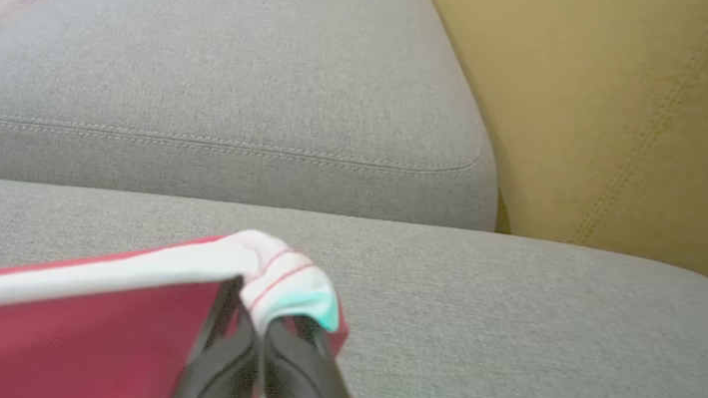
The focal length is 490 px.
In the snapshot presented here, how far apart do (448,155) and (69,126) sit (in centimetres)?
33.1

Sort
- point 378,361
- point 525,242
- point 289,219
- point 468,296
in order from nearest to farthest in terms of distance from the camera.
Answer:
point 378,361, point 468,296, point 289,219, point 525,242

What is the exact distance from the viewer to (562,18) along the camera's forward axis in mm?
506

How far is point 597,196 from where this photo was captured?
449mm

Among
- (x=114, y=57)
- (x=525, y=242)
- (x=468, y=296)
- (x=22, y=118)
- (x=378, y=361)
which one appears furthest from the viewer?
(x=114, y=57)

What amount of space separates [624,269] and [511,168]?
21.8cm

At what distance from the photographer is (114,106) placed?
0.406 m

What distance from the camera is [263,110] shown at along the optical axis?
1.419ft

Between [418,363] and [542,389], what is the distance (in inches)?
2.14

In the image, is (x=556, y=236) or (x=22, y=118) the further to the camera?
(x=556, y=236)

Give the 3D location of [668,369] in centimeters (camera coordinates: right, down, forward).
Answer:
(14.9, 8.3, 25.9)

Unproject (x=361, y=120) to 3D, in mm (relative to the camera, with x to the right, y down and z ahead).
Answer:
(5, -69, 449)

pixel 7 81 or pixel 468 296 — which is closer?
pixel 468 296

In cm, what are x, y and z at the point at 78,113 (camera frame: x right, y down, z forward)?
(-23.8, -7.7, 39.6)

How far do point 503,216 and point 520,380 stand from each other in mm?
332

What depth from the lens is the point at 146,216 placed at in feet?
0.897

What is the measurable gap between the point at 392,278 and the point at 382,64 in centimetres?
32.2

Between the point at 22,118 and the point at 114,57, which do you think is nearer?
the point at 22,118

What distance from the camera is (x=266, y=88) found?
1.478 feet

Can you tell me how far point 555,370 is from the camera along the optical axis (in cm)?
23.8

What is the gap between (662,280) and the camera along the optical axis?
13.20 inches

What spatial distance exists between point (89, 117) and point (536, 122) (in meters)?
0.416

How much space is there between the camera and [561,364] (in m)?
0.242
